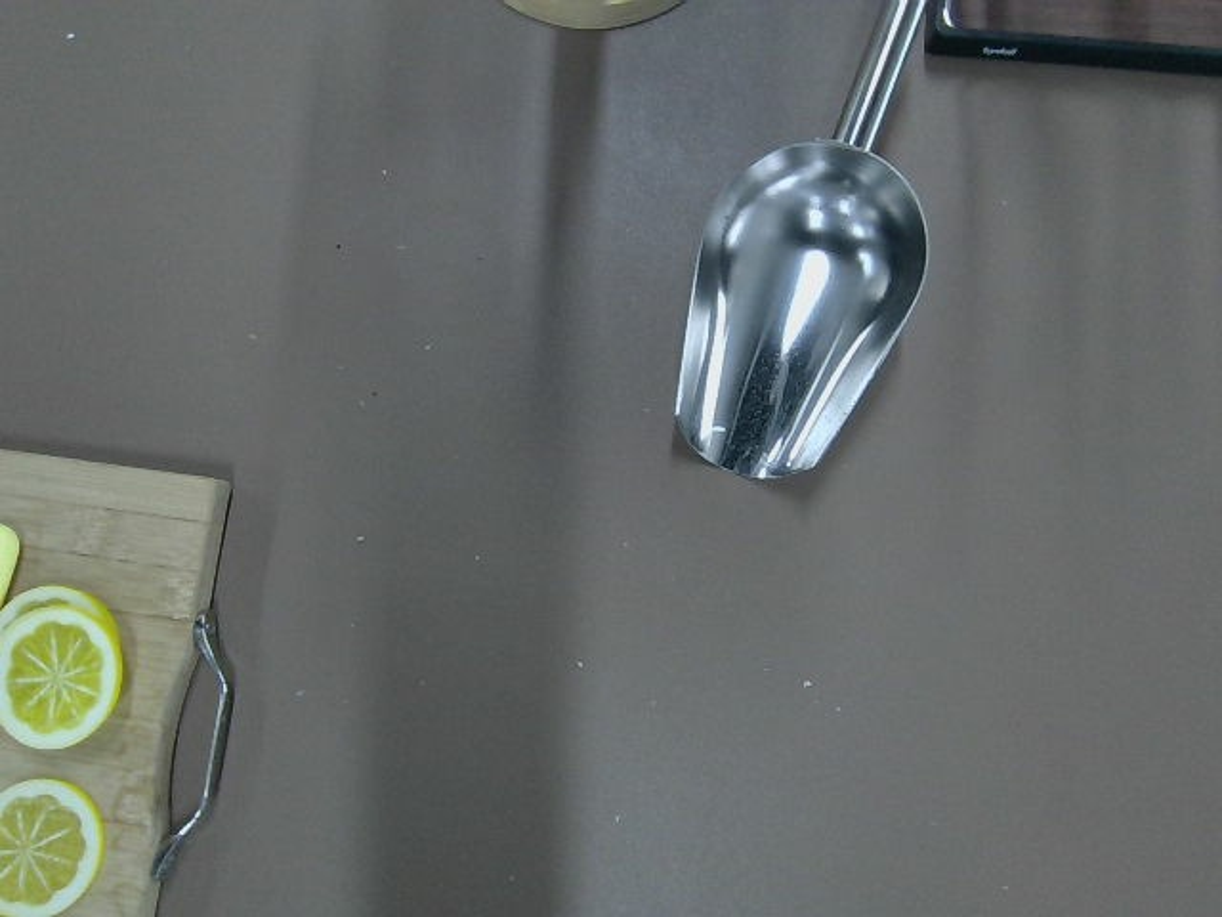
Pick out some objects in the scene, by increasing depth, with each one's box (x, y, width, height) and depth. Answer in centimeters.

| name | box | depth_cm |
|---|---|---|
| yellow lemon slice | [0, 604, 122, 145] | 37.9 |
| yellow lemon slice | [0, 779, 105, 138] | 38.2 |
| yellow lemon slice | [0, 585, 118, 57] | 39.1 |
| metal scoop | [676, 0, 250, 478] | 39.4 |
| yellow lemon slice | [0, 523, 19, 77] | 39.8 |
| wooden cutting board | [0, 451, 229, 466] | 40.1 |

